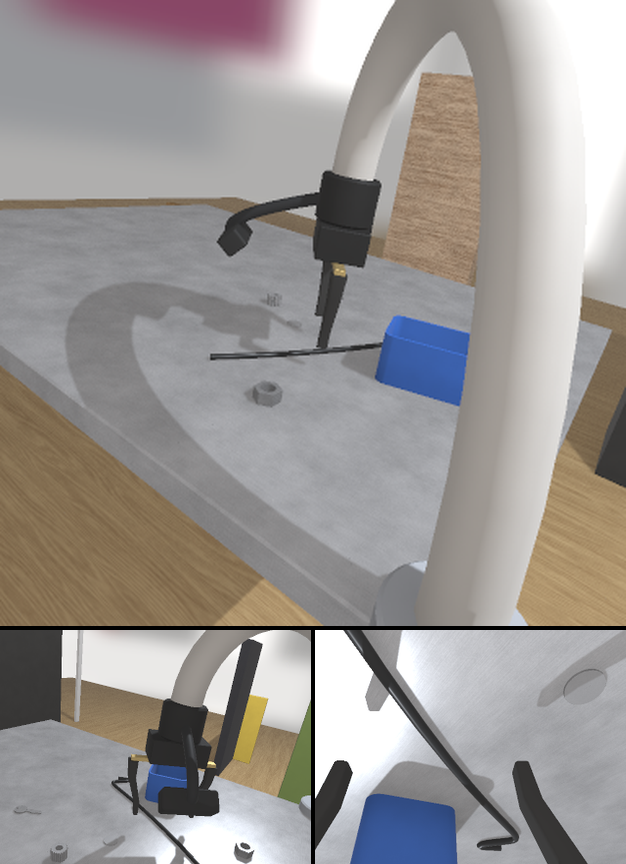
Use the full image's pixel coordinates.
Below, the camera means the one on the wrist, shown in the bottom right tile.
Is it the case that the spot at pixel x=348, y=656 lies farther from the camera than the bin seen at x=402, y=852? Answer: no
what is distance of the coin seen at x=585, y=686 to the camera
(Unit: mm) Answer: 143 millimeters
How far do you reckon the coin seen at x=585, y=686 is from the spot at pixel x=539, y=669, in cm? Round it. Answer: 3 centimeters
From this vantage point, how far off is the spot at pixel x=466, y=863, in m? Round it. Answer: 0.32 meters
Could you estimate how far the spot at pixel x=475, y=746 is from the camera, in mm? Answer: 172 millimeters
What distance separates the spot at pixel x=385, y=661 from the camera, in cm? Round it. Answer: 12 centimeters
